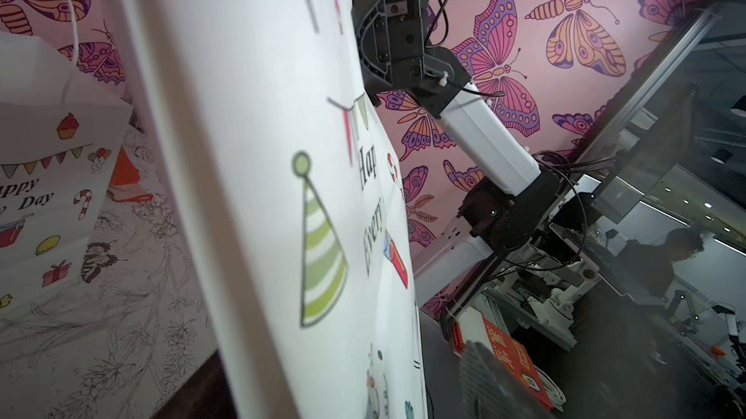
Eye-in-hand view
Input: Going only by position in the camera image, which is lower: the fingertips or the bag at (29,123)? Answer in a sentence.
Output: The fingertips are lower in the camera image.
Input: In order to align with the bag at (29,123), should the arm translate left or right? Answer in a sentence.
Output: To line up with the bag at (29,123), the gripper must shift left.
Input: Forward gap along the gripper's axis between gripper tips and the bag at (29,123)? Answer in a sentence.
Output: For the fingertips to be even with the bag at (29,123), the arm must advance 20.8 cm.
